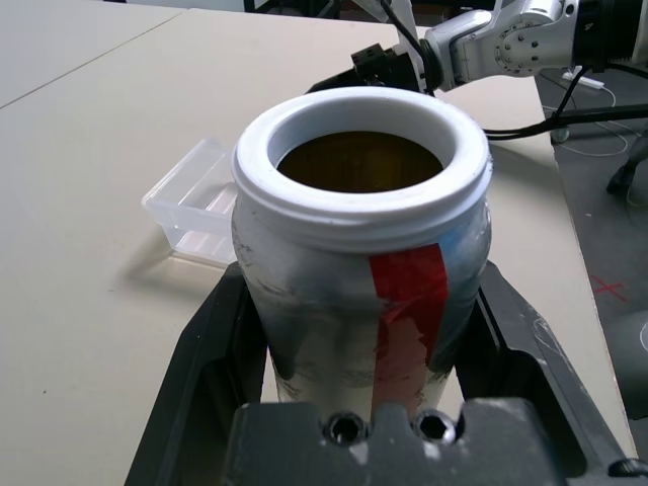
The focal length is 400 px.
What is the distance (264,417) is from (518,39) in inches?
14.53

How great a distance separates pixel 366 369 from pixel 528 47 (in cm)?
34.5

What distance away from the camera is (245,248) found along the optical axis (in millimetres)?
74

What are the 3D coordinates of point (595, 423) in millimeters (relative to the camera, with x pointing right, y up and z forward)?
(43, -28, 63)

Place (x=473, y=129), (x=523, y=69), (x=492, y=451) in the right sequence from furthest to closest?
(x=523, y=69) → (x=473, y=129) → (x=492, y=451)

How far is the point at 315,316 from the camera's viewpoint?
71 mm

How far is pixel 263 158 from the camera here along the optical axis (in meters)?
0.073

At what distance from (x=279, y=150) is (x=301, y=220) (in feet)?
0.090

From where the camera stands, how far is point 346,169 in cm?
9.7

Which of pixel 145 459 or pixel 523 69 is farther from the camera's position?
pixel 523 69

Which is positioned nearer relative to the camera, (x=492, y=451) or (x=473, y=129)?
(x=492, y=451)

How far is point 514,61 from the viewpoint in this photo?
0.336 metres

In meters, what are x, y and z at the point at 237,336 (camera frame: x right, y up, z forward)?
(-0.018, -0.019, 0.082)

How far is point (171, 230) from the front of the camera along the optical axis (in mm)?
274

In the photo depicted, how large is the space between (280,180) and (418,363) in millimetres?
46

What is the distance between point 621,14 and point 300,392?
1.166ft

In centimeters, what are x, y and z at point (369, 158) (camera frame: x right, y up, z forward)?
(1.0, 2.1, 9.5)

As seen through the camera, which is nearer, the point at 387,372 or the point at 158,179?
the point at 387,372

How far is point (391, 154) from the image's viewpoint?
0.093 metres

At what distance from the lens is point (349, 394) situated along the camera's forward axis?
8.6 centimetres

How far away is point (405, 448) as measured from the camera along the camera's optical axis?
0.182 ft

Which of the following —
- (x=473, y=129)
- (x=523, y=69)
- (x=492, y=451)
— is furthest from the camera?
(x=523, y=69)
